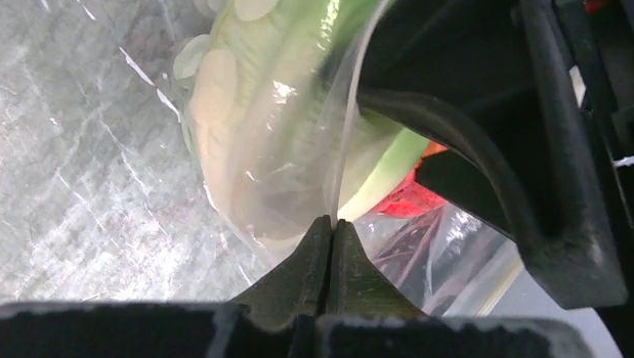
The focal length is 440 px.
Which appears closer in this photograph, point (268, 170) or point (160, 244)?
point (268, 170)

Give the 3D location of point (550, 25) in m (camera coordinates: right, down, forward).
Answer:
(0.046, -0.030, 0.083)

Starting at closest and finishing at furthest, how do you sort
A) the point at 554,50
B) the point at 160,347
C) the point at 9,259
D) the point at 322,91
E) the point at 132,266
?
the point at 160,347, the point at 554,50, the point at 322,91, the point at 9,259, the point at 132,266

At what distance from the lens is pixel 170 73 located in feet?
0.833

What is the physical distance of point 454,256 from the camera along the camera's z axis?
1.231ft

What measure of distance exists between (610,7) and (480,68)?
0.036 meters

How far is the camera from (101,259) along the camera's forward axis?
252mm

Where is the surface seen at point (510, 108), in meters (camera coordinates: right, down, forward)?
(0.043, -0.015, 0.094)

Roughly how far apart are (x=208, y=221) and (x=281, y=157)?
0.132 metres

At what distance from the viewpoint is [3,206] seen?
0.228 meters

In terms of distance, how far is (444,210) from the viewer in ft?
1.203

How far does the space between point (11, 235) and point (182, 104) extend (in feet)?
0.350

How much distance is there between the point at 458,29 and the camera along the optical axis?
0.116 metres

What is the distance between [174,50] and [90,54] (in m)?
0.041

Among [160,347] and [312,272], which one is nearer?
[160,347]

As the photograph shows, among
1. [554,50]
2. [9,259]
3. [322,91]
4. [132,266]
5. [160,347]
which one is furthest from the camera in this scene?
[132,266]

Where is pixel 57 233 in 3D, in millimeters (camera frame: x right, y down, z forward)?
(-134, 28, 240)

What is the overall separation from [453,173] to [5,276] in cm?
22.4

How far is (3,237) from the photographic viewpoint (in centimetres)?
23.0

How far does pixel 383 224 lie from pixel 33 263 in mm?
221

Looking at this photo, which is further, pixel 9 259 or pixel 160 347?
pixel 9 259

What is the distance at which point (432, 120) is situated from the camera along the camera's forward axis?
0.352 ft

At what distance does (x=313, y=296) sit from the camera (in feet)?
0.275
